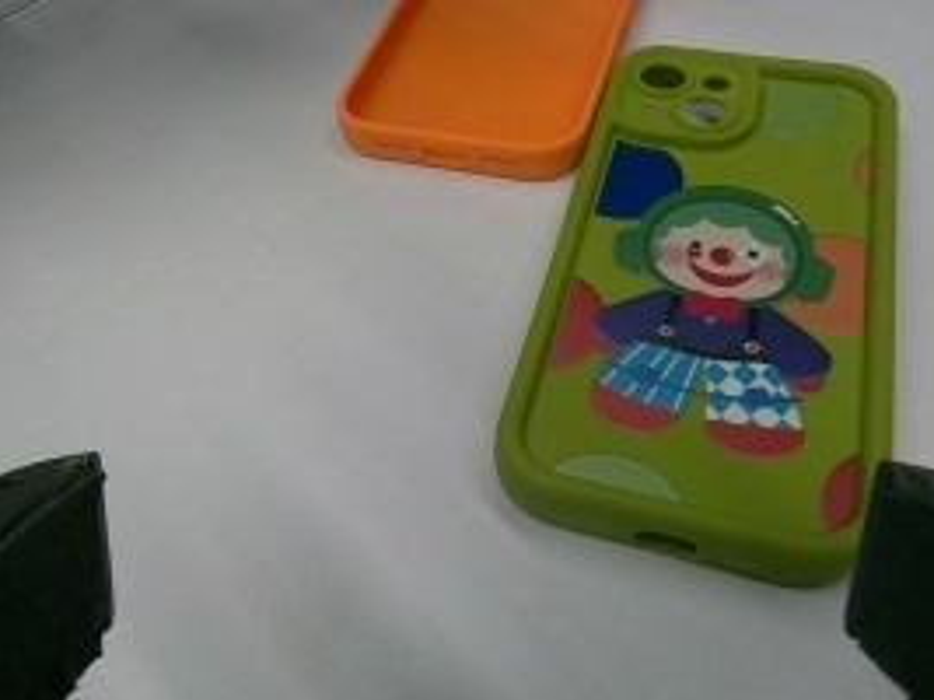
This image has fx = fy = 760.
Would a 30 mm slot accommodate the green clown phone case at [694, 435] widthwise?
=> no
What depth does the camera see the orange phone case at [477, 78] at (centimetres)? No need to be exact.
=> 24 cm
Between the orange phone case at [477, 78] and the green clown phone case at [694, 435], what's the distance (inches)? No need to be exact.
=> 6 in
